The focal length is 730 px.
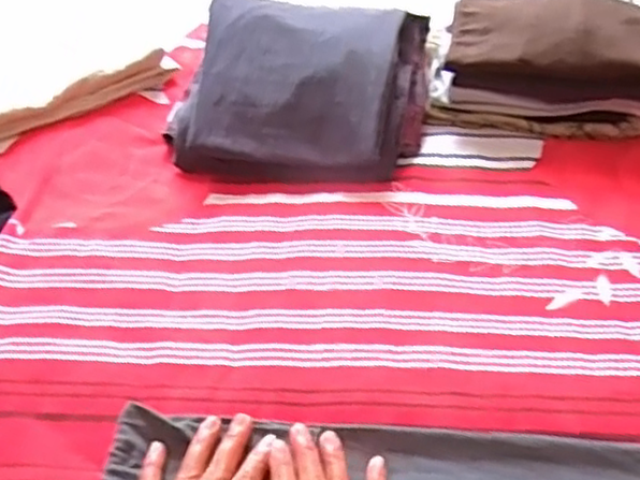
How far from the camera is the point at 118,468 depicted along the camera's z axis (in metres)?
0.536

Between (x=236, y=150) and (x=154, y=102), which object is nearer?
(x=236, y=150)

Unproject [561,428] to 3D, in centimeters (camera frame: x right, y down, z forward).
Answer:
(17.8, 14.0, 53.6)

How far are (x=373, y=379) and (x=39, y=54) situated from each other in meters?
0.879

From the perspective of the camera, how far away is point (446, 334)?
61.6cm

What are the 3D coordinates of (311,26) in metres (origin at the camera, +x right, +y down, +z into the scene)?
(-0.009, -0.238, 0.813)

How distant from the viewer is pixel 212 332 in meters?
0.639

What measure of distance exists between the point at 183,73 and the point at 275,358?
49.7 cm

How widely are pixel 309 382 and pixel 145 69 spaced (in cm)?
52.7

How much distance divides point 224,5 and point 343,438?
0.555 m

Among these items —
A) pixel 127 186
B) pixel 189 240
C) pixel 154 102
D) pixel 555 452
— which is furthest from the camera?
pixel 154 102

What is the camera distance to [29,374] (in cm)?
61.4

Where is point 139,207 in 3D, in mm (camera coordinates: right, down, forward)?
(-191, -34, 767)

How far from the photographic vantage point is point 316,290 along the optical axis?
65.3 cm

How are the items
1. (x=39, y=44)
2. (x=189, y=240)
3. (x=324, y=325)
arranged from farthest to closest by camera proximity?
(x=39, y=44), (x=189, y=240), (x=324, y=325)

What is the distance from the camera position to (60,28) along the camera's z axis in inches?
52.65

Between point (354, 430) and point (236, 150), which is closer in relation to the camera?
point (354, 430)

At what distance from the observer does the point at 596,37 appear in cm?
78.3

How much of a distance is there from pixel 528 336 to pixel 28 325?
442 mm

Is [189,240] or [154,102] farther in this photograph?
[154,102]

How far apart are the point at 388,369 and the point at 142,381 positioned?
20.4 cm

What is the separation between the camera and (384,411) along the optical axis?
57.1 cm

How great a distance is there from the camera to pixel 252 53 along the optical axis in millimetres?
813
